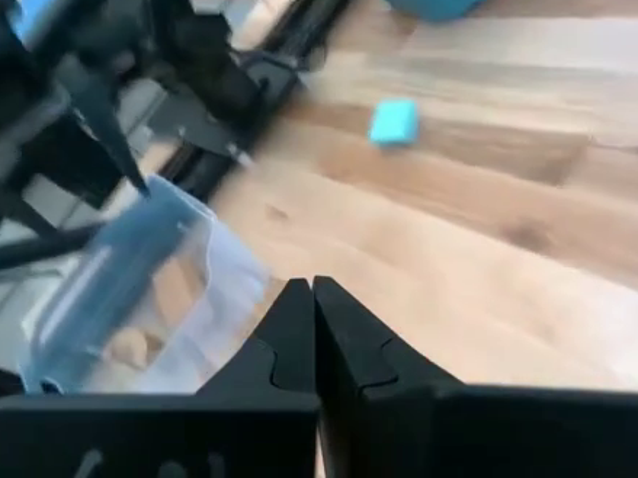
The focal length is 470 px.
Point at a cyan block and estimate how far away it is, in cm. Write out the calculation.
Pixel: (394, 124)
Endpoints: (372, 122), (417, 122)
Size in the image = 417 - 372 = 45 px
Real size ≈ 3.3 cm
Depth = focal length * real size / size in the image = 470 * 3.3 / 45 = 34.5 cm
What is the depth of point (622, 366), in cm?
21.9
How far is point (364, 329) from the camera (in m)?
0.079
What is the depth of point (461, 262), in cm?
29.1
